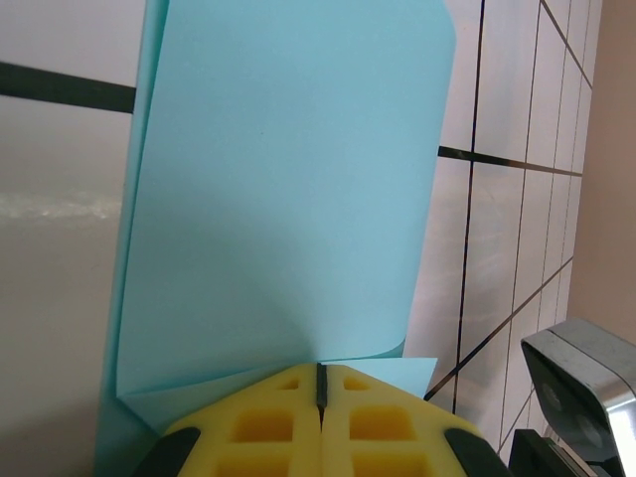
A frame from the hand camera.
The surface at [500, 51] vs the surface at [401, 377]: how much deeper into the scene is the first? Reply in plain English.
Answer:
Depth difference is 5.7 centimeters.
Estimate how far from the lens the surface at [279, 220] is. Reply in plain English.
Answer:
Around 8.7 centimeters.
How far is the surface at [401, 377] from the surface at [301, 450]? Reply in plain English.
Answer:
8.1 centimeters
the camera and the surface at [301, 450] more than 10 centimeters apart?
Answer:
no
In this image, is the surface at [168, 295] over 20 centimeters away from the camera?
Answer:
no
